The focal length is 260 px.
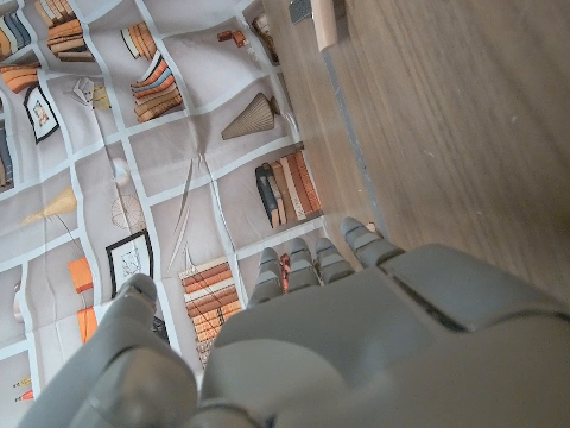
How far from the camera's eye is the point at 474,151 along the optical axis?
0.444 feet

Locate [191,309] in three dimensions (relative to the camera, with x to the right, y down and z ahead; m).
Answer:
(-0.186, 0.174, 0.501)

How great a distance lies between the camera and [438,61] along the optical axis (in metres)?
0.14

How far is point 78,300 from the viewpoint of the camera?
1.660ft

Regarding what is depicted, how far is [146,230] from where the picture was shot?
0.53 m

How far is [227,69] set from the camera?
0.58m

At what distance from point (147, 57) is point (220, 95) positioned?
0.683ft

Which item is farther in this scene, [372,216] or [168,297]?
[168,297]

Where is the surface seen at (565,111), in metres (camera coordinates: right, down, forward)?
(0.089, -0.030, 0.096)

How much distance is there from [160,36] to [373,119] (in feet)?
2.02

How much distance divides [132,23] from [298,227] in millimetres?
627

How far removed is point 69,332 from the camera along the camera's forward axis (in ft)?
1.62

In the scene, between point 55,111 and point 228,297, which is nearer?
point 228,297

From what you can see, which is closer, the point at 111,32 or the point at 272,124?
the point at 272,124

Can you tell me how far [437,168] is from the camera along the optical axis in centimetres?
16.4

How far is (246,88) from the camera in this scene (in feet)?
1.88

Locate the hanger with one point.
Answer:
(324, 23)

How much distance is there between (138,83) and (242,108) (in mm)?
262
